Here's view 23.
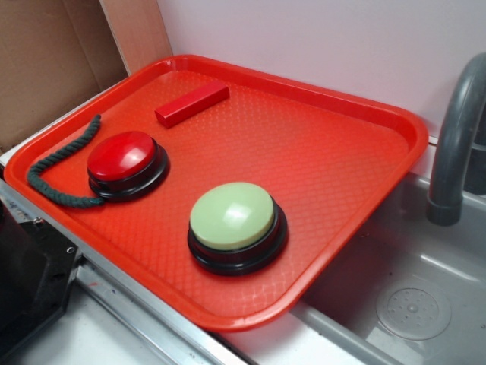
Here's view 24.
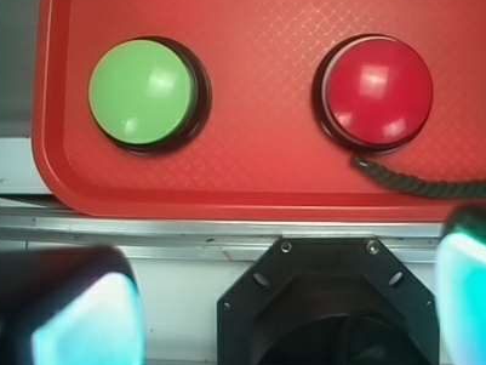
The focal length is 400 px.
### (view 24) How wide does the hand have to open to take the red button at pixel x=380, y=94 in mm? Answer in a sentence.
Side to side, the width of the red button at pixel x=380, y=94 is about 75 mm.

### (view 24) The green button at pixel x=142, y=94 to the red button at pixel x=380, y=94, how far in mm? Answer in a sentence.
As the crow flies, the green button at pixel x=142, y=94 to the red button at pixel x=380, y=94 is 151 mm.

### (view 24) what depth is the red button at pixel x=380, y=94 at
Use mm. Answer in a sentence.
From the lens, the red button at pixel x=380, y=94 is about 252 mm away.

